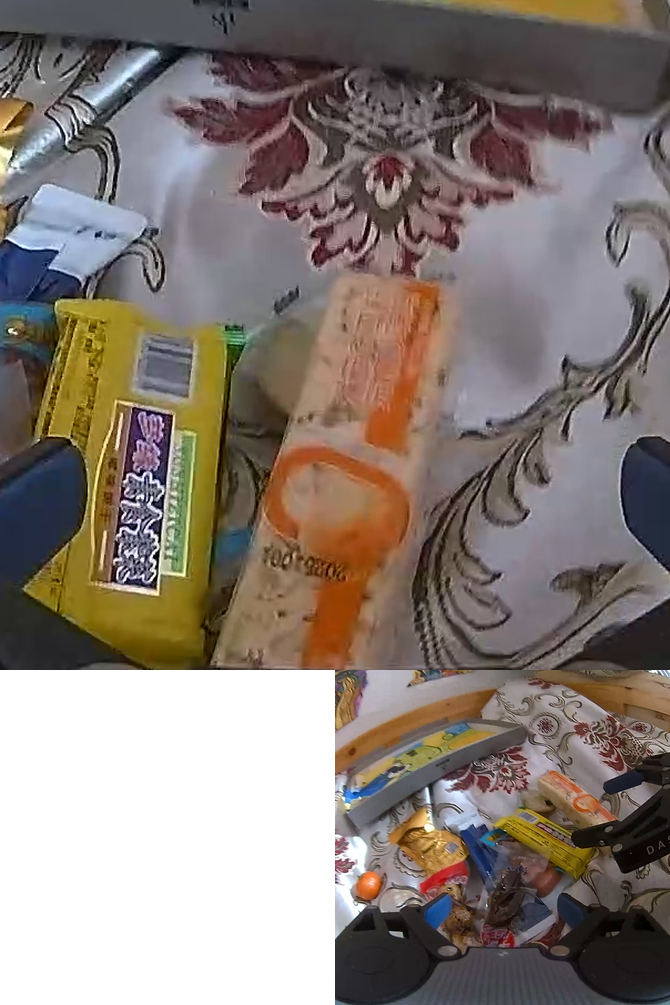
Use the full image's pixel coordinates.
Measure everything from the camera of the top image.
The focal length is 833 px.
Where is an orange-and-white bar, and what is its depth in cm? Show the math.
Location: (345, 480)
Opposite edges: (274, 458), (418, 501)
Size in pixels = √((418 - 274)² + (501 - 458)²) = 150 px
True size ≈ 3.5 cm
Depth = focal length · true size / size in pixels = 833 · 3.5 / 150 = 19.4 cm
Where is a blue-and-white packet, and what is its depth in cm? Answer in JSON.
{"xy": [23, 292], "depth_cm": 25.0}
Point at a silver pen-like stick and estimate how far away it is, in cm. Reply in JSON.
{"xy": [101, 109], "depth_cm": 33.1}
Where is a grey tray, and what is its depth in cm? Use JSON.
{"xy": [279, 26], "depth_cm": 32.7}
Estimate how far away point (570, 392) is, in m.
0.262
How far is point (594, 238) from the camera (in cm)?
27.4
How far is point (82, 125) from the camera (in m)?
0.325
